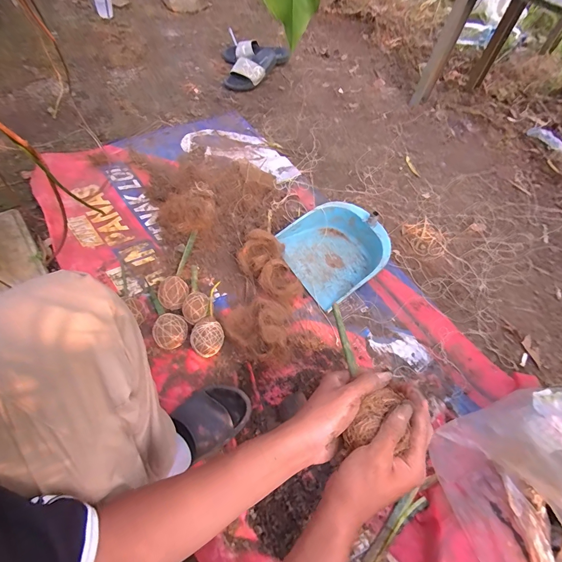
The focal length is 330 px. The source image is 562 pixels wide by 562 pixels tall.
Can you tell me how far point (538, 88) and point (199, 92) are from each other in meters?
1.528

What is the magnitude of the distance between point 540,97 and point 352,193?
118.8 centimetres

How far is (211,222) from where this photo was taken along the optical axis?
853 mm

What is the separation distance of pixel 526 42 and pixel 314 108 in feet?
4.638

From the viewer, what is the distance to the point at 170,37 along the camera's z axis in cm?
156.4

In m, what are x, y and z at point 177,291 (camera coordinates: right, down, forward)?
(-0.231, 0.024, 0.726)

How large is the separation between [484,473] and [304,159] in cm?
96.3

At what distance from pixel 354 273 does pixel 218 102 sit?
91.9 cm

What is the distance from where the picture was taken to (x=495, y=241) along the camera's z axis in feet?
3.210

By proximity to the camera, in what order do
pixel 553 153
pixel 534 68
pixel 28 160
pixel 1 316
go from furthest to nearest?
pixel 534 68 > pixel 553 153 > pixel 28 160 > pixel 1 316

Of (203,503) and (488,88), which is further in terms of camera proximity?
(488,88)

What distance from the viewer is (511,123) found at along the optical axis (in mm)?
1387

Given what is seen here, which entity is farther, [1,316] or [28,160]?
[28,160]

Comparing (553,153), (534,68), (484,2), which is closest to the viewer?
(553,153)

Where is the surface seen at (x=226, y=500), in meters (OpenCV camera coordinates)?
(-0.053, 0.211, 0.313)

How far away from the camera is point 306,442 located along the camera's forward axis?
12.49 inches

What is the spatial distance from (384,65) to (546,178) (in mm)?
903

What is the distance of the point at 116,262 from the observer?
823mm

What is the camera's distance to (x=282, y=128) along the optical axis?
1.209 meters

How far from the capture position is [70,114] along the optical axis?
45.80 inches

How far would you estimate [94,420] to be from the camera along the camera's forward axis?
0.296 m

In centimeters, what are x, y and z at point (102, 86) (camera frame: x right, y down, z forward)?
(-71.6, -78.4, 131.1)

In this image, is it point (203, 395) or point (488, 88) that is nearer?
point (203, 395)
